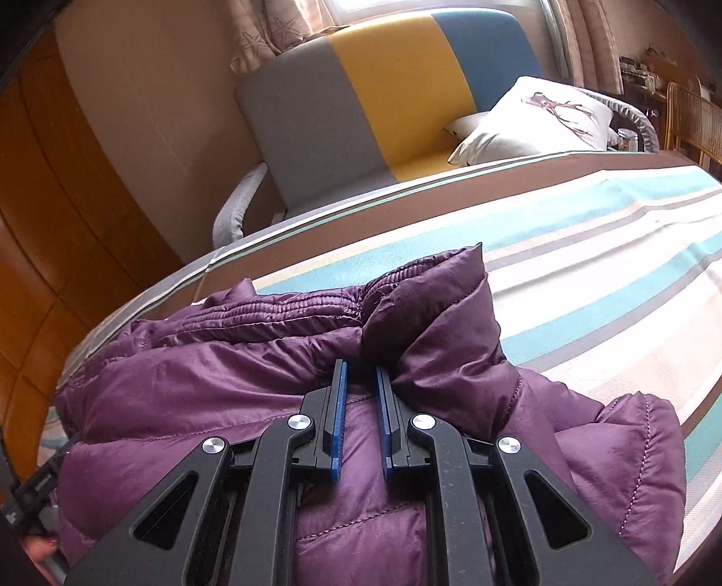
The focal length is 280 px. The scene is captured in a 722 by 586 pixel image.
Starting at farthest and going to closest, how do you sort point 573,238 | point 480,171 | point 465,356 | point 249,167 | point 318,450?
point 249,167
point 480,171
point 573,238
point 465,356
point 318,450

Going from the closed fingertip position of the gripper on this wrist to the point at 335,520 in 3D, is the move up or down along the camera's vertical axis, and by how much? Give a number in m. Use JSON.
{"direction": "down", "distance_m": 0.031}

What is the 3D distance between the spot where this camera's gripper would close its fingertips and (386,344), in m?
0.03

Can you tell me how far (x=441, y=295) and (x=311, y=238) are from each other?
0.18m

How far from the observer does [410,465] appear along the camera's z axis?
0.07 m

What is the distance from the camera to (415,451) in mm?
70

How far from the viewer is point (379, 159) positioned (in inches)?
32.23

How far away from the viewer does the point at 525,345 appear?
0.12 meters

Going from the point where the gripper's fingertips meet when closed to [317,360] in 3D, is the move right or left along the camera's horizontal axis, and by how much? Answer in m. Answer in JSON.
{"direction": "left", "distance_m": 0.021}

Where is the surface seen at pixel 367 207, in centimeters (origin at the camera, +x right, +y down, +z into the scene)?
(0.5, -9.0, 25.7)

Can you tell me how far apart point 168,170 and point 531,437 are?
62.92 inches

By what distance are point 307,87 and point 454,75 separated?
480 mm

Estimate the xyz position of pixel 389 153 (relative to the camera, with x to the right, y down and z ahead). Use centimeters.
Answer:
(9.0, -47.8, 80.8)

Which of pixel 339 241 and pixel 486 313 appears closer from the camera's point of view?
pixel 486 313

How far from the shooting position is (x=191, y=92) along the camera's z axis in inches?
31.23

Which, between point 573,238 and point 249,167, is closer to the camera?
point 573,238

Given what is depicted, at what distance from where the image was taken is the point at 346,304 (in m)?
0.13

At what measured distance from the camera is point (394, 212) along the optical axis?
23.7 cm

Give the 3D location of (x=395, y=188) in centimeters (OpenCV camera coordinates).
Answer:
(3.4, -11.5, 26.7)

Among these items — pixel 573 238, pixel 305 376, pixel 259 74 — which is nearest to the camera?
pixel 305 376

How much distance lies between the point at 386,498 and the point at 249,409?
0.07 meters

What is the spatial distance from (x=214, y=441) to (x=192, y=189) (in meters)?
1.48

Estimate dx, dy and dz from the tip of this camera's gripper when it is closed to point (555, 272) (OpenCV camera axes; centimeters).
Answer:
(11.8, -5.3, 1.1)

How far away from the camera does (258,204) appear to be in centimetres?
90.2

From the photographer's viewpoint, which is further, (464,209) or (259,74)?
(259,74)

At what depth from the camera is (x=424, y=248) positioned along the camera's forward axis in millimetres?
194

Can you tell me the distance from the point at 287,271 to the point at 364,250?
7.0 cm
